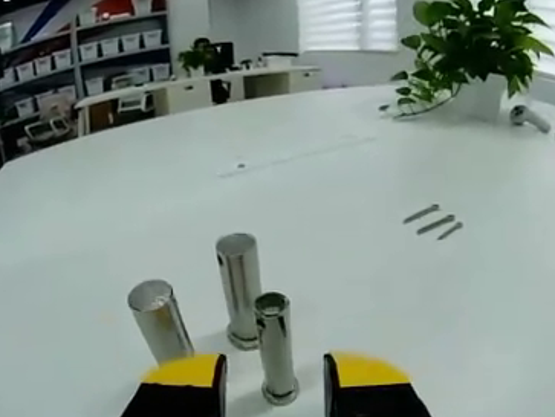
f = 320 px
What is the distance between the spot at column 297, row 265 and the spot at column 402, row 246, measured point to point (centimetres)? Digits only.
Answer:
8.8
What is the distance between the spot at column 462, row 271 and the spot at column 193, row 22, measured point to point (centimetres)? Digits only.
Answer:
551.9
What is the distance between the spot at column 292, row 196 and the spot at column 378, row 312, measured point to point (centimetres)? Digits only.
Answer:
18.0
